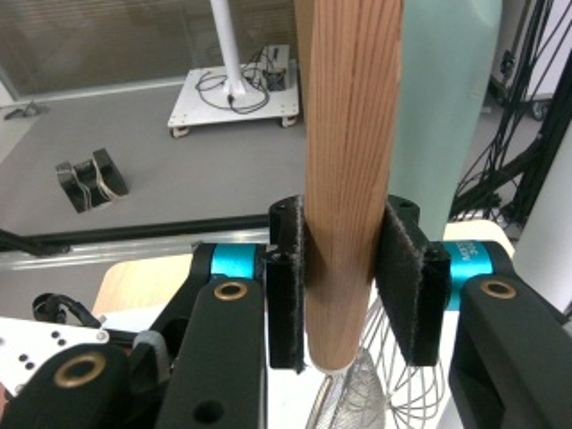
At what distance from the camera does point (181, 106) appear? Looks like 2.070 m.
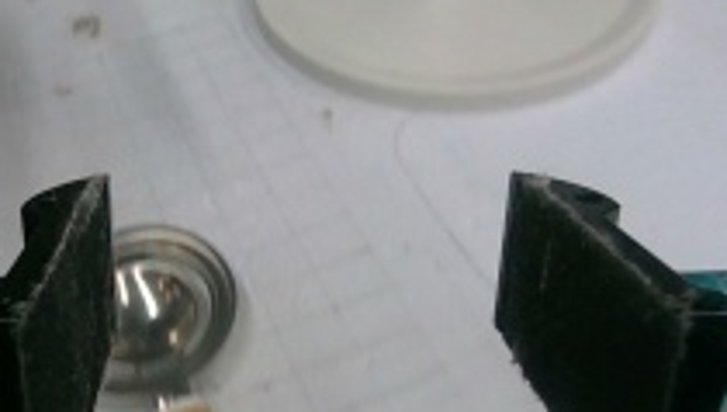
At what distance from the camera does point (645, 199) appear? Looks like 0.318 m.
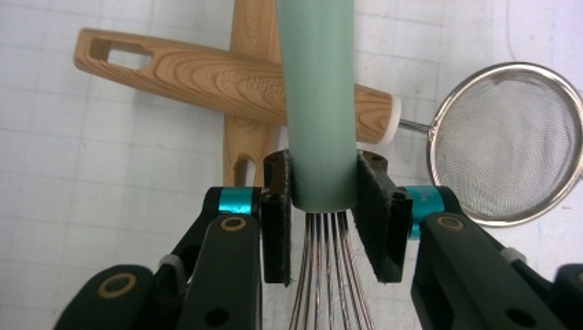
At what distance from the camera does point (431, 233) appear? Looks like 0.067 m.
